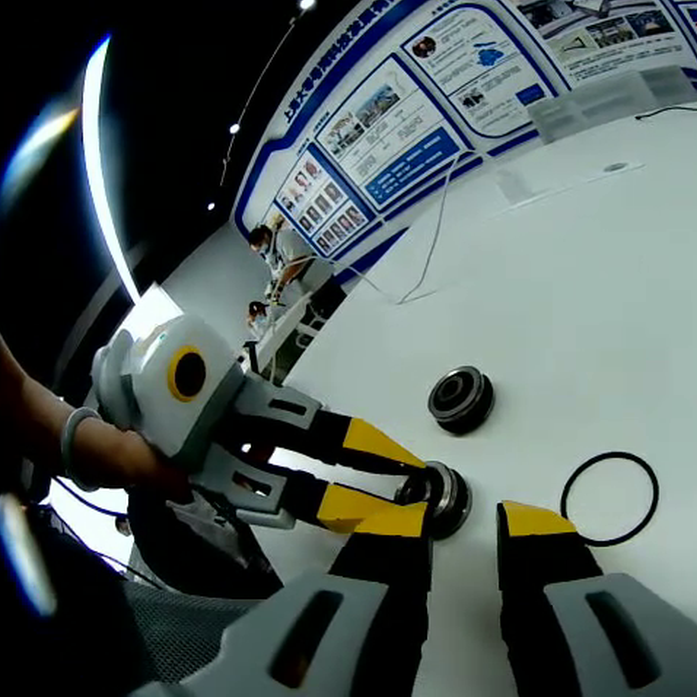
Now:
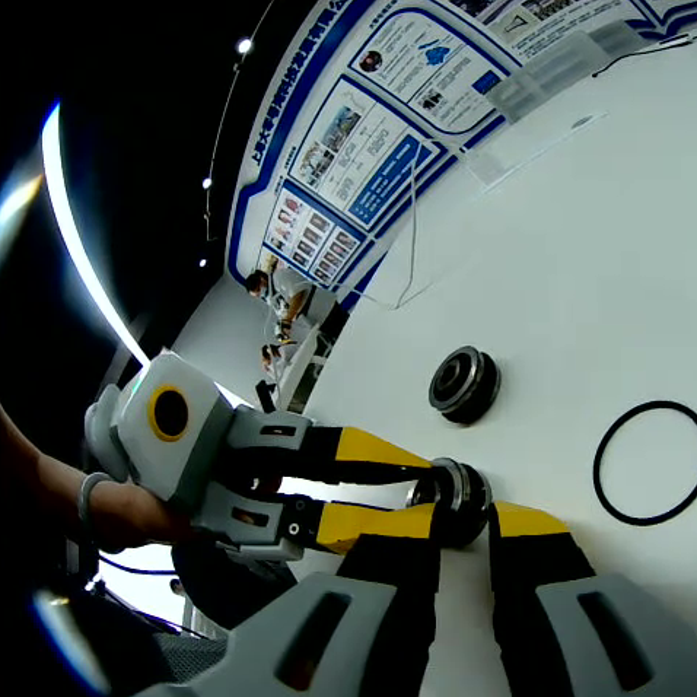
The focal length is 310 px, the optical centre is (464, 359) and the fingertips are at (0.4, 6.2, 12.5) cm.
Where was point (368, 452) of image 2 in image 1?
[372, 445]
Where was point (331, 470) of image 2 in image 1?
[334, 453]
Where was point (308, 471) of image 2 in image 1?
[308, 448]
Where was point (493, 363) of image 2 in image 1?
[491, 386]
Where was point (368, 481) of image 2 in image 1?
[364, 469]
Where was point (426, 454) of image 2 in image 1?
[421, 455]
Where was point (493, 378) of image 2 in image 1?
[489, 399]
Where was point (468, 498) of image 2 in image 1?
[454, 500]
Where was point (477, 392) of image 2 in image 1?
[474, 410]
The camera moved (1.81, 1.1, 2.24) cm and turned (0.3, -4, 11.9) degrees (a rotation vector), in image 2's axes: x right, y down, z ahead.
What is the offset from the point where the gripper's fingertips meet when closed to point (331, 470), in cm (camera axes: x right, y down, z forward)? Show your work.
Same point in image 1: (334, 453)
Lens distortion: too large to triangulate
Depth by eye ≈ 13.5 cm
Right of the camera ≈ -6.5 cm
Down from the camera ≈ 5.4 cm
From the fingertips = (right, down, depth) − fingertips = (-6.5, 5.4, 13.5) − (0.4, 6.2, 12.5) = (-6.9, -0.8, 1.0) cm
Would closing now pinch that exact spot? no
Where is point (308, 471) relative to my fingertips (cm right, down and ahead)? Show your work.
Same point in image 1: (308, 448)
Lens distortion: too large to triangulate
Depth by eye ≈ 14.0 cm
Right of the camera ≈ -8.2 cm
Down from the camera ≈ 5.9 cm
From the fingertips = (right, down, depth) − fingertips = (-8.2, 5.9, 14.0) − (0.4, 6.2, 12.5) = (-8.6, -0.3, 1.5) cm
Would closing now pinch that exact spot? no
